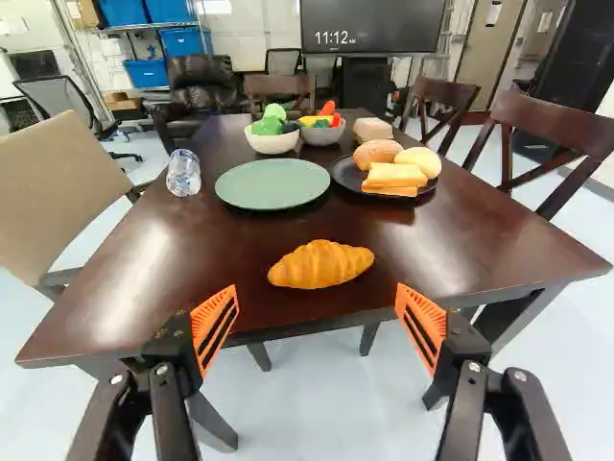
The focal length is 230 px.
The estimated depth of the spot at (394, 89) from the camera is 142.8 inches.
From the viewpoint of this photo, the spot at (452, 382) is 4.4 inches away.
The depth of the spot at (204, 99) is 102.9 inches.
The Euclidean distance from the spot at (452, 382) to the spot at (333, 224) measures 12.7 inches.
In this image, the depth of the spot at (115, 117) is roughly 123.1 inches.
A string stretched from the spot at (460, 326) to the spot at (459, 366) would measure 0.9 inches.
